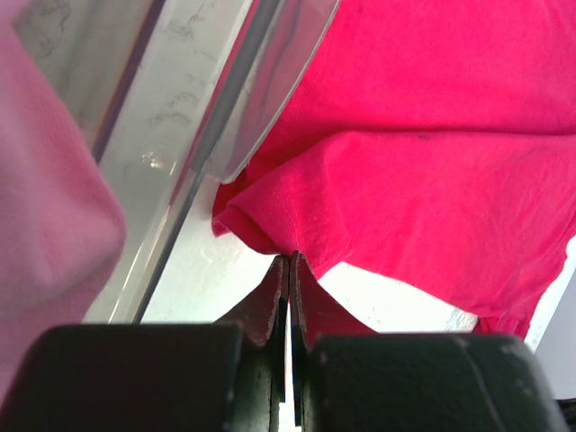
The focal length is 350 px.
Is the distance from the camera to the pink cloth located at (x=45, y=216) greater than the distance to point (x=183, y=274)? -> nope
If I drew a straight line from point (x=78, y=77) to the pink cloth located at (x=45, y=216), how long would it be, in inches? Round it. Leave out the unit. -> 2
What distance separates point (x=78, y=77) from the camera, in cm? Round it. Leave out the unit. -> 12
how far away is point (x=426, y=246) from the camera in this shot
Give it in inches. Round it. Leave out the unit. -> 12
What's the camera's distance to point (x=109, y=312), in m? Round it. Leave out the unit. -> 0.16
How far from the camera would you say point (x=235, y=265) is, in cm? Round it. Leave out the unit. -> 19
